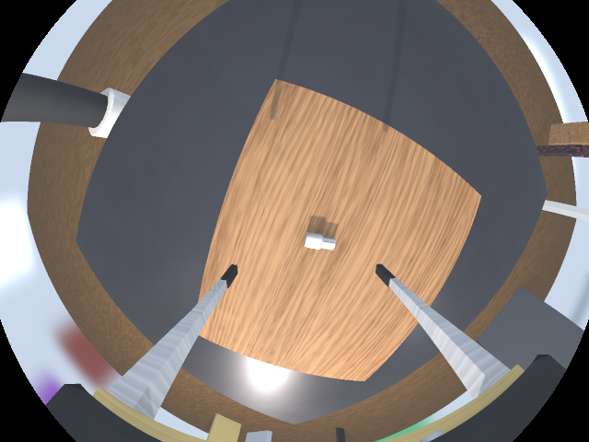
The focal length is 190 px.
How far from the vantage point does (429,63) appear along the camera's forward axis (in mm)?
161

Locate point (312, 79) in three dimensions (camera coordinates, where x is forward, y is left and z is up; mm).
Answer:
(181, -21, 163)

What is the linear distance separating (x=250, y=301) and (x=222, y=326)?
0.07 meters

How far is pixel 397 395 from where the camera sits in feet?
4.30

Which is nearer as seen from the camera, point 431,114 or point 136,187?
point 431,114

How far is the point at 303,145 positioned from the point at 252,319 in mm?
235

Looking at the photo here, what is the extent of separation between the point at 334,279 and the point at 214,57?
33.0cm

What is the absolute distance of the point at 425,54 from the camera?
0.16 meters

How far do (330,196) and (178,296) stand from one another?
0.26m

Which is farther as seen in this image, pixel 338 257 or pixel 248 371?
pixel 248 371

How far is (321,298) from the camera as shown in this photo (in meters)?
0.23

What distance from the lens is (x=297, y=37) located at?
16.7cm

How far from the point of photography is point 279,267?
22.5 cm

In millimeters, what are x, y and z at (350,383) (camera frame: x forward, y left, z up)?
(271, -108, -316)

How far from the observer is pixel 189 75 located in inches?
7.10

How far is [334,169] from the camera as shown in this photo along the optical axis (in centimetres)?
20.0

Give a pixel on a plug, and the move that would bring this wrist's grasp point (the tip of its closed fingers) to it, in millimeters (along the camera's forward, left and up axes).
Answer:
[319,241], offset (61, -16, 16)
